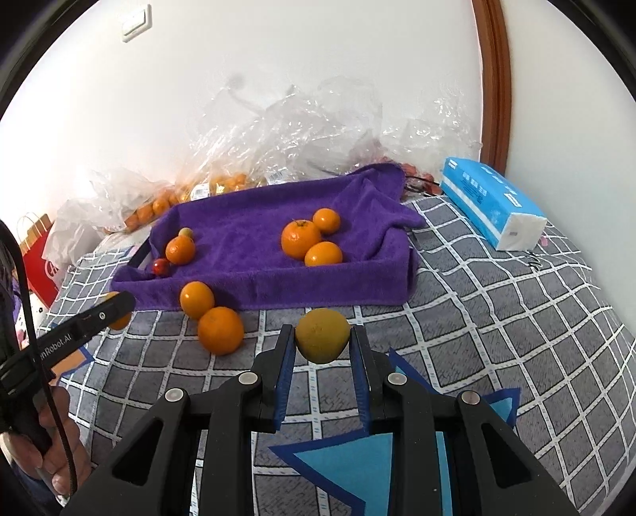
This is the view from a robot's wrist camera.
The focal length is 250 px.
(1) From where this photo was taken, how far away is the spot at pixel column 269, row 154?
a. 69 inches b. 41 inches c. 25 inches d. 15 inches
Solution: d. 15 inches
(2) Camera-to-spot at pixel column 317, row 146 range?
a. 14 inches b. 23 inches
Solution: a. 14 inches
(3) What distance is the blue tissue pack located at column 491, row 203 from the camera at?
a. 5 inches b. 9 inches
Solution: b. 9 inches
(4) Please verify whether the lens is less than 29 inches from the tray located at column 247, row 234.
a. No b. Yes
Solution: b. Yes
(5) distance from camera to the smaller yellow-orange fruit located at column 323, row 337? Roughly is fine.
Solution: 4 inches.
